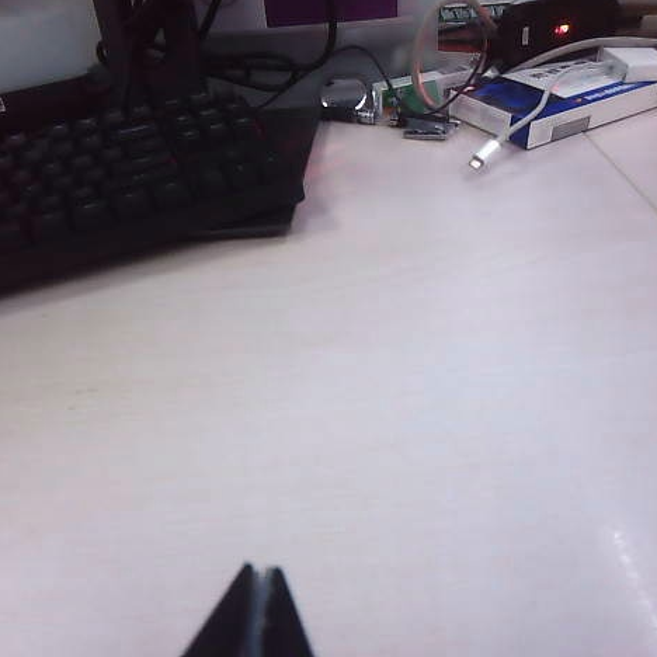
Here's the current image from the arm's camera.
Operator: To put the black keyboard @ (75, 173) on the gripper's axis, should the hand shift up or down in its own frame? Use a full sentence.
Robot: To aim directly at the black keyboard @ (75, 173), the end effector must shift, in its own frame, down.
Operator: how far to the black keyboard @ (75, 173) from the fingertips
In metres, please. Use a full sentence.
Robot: The straight-line distance between the gripper tips and the black keyboard @ (75, 173) is 0.370 m.
